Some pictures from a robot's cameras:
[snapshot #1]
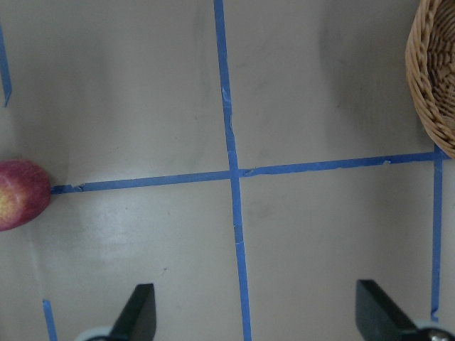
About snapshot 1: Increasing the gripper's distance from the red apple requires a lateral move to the right.
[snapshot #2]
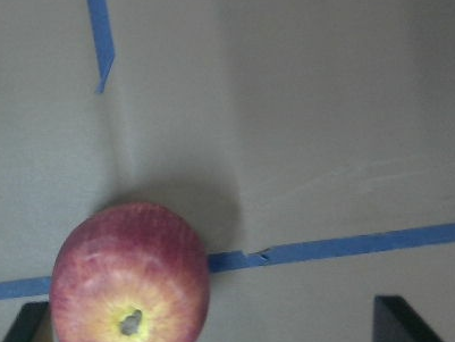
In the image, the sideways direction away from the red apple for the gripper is right.
